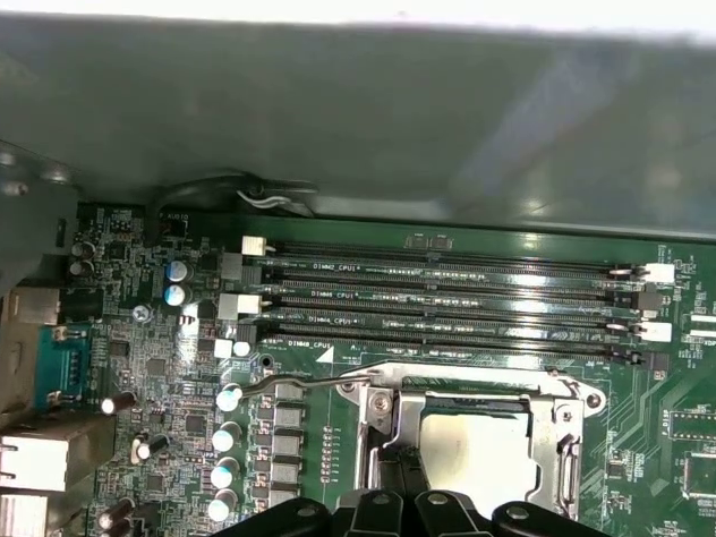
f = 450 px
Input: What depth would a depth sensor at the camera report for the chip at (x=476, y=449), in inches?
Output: 6.4 inches
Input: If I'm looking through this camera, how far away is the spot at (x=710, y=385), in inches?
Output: 6.7 inches
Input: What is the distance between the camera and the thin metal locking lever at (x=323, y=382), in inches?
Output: 6.7 inches
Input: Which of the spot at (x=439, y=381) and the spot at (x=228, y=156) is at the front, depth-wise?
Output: the spot at (x=228, y=156)
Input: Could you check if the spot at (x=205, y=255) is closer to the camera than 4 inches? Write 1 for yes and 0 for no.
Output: 0
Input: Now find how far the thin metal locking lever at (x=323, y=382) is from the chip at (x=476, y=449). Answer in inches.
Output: 2.4 inches
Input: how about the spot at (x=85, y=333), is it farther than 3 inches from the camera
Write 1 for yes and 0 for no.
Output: 1
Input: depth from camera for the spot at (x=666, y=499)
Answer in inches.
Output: 6.7 inches
